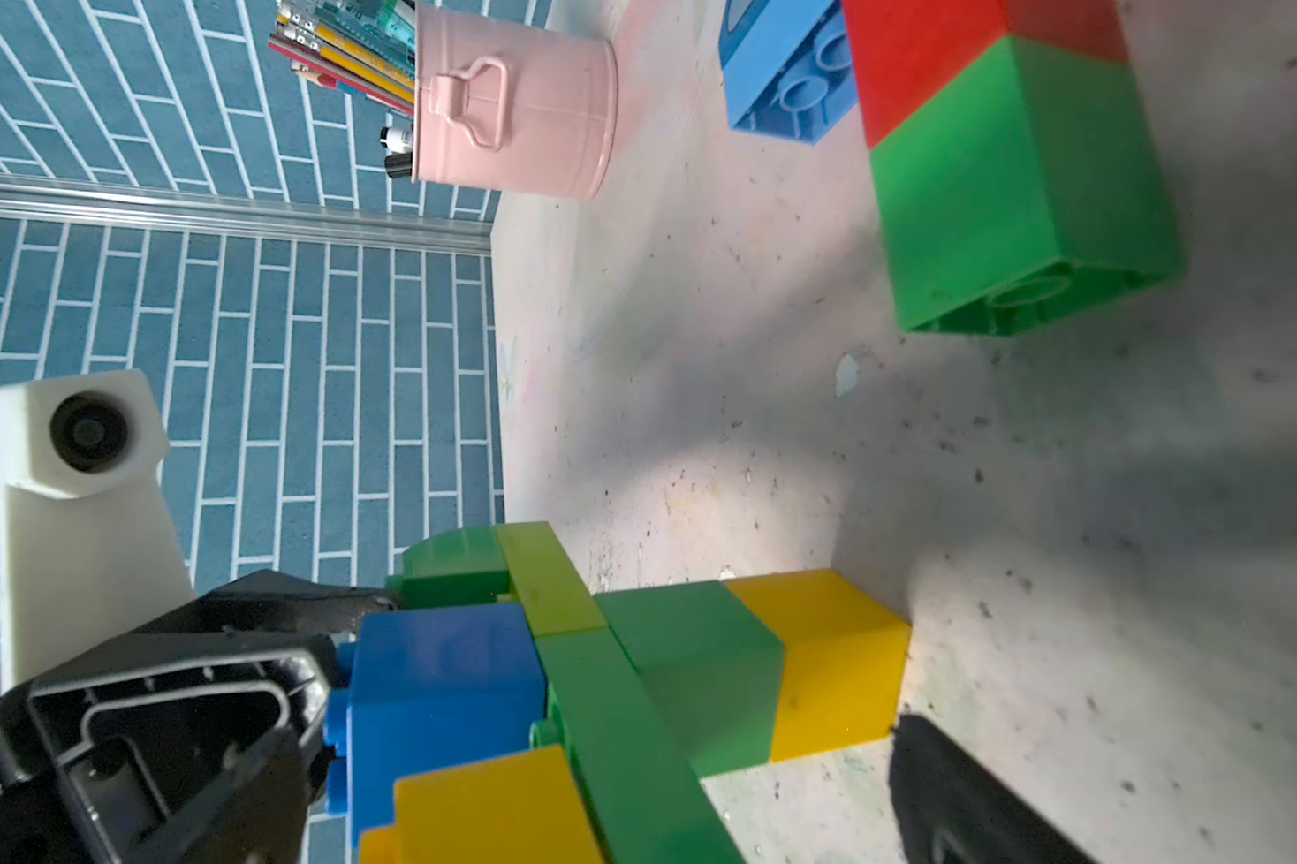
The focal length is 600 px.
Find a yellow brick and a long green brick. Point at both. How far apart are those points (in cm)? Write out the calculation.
Yellow brick: at (847, 639), depth ≈ 14.7 cm
Long green brick: at (671, 852), depth ≈ 8.7 cm
Offset across the image ≈ 5.3 cm
Depth offset = 14.7 - 8.7 = 6.0 cm
Total distance = √(offset across the image² + depth offset²) = √(5.3² + 6.0²) = 8.0 cm
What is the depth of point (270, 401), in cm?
77.5
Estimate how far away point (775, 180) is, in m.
0.21
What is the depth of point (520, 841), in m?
0.09
